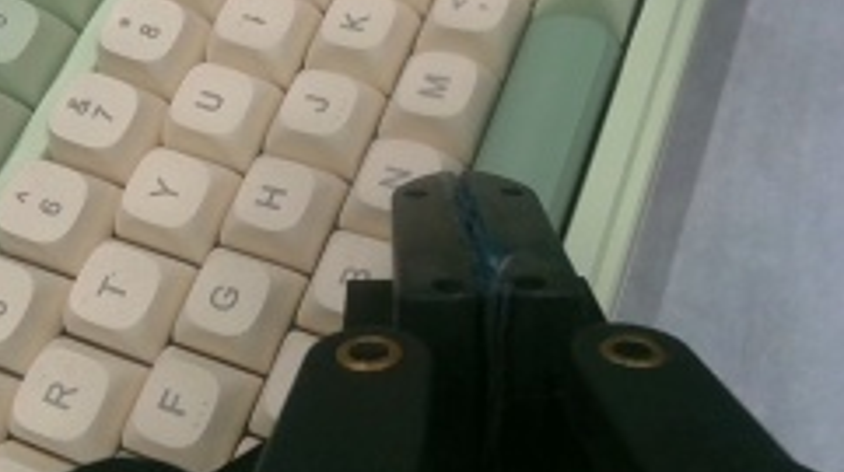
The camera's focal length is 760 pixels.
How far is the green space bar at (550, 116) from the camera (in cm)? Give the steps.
Physical size ≈ 1.7 cm
Edge pixels: (501, 96), (592, 133)
Size in pixels = √((592 - 501)² + (133 - 96)²) = 98 px
Depth = focal length · physical size / size in pixels = 760 · 1.7 / 98 = 13.2 cm
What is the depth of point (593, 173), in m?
0.13
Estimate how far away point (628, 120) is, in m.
0.13
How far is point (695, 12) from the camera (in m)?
0.14
